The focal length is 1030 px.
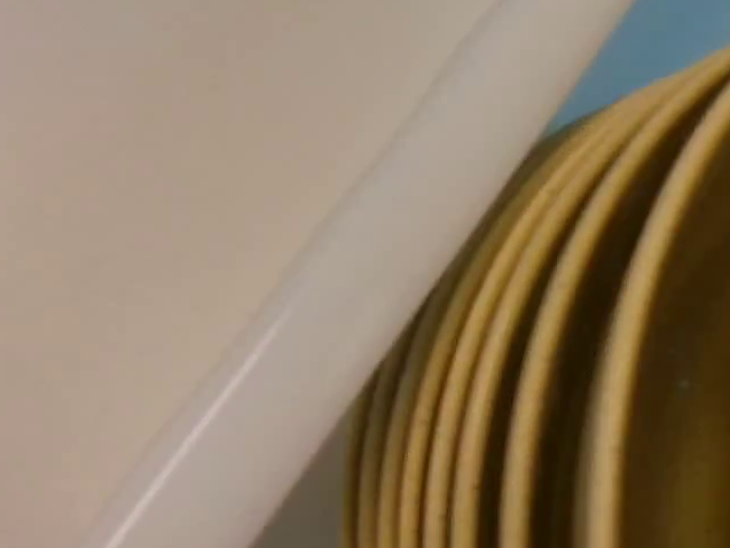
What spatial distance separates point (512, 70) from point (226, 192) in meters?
0.14

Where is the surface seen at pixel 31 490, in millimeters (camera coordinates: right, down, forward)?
(-91, 60, 300)

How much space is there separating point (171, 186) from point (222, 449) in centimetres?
15.2

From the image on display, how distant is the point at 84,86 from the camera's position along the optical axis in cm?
31.4

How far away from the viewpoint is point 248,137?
0.32m

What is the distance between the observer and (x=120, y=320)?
12.15 inches

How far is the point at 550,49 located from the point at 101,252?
0.528 ft

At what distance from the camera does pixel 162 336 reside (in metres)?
0.31

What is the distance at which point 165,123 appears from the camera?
31.7 centimetres

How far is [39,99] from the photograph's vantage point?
1.017 feet

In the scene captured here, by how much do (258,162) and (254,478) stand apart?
160 millimetres

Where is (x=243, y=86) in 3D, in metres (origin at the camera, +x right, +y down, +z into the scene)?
(-0.036, -0.057, 0.325)

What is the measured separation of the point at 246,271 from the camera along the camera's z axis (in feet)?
1.04

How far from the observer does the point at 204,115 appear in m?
0.32

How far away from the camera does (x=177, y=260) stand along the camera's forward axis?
0.31m

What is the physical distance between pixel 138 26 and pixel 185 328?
0.09 meters

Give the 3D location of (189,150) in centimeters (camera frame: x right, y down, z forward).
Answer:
(-5.1, -3.6, 31.8)

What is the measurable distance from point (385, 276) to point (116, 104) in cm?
15.7
